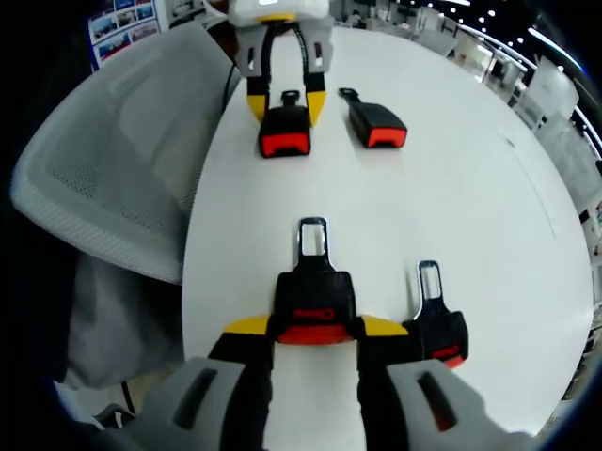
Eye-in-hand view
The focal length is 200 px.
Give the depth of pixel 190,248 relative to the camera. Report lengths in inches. 6.0 inches
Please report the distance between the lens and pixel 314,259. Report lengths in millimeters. 133 millimeters
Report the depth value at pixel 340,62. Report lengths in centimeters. 35.0 centimeters
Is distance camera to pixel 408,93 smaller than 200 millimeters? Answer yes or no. no
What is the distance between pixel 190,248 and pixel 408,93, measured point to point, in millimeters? 425 millimeters
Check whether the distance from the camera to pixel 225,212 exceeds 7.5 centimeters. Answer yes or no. yes
